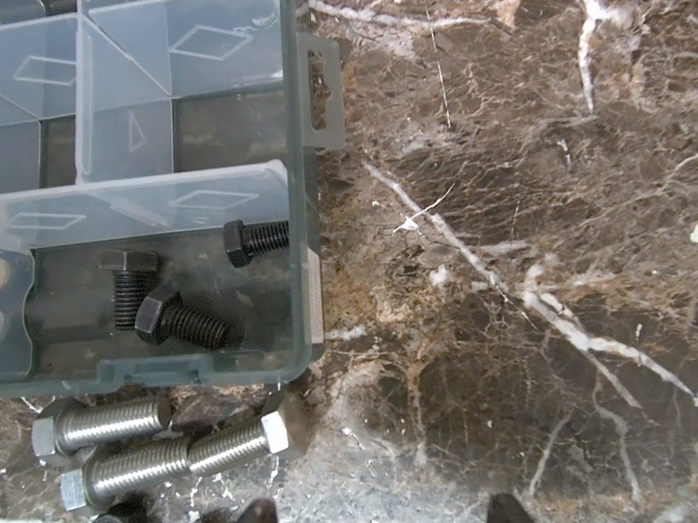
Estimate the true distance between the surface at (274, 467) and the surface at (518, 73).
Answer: Approximately 20.4 cm
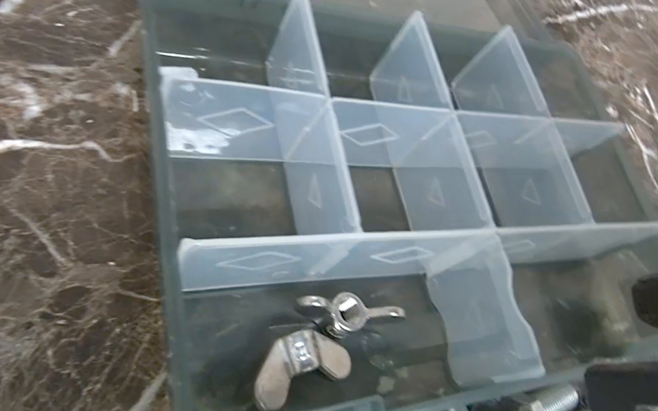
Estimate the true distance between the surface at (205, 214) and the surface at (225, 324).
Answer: Approximately 5.2 cm
